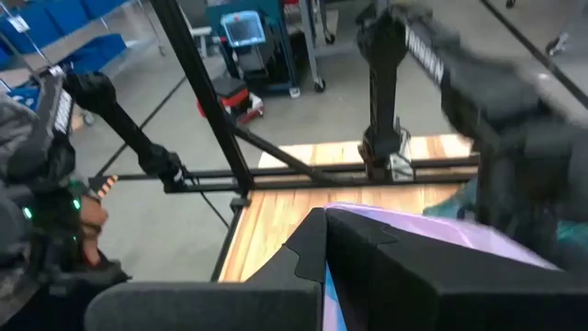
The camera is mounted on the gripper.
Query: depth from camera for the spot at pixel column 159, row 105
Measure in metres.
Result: 3.039 metres
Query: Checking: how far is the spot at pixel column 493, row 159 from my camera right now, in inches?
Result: 10.8 inches
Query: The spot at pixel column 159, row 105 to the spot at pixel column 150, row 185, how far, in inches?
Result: 44.6 inches
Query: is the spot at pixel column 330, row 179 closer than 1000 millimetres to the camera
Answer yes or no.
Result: yes
